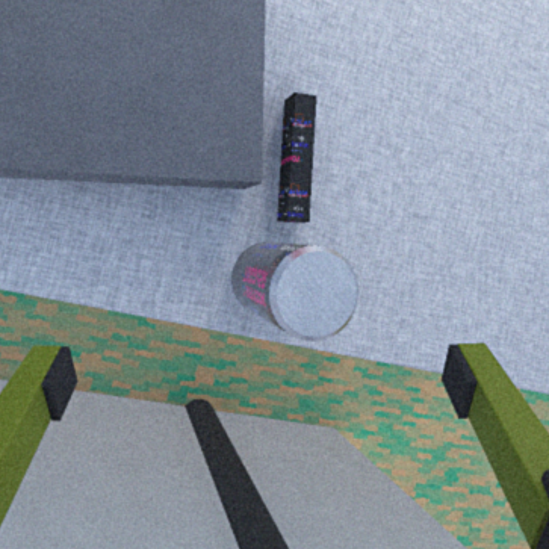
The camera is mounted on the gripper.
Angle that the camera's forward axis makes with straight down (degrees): 19
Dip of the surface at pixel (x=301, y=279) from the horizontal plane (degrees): 0
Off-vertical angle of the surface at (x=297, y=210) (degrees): 90
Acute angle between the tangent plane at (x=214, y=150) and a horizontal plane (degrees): 0
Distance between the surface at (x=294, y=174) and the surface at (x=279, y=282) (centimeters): 13.3
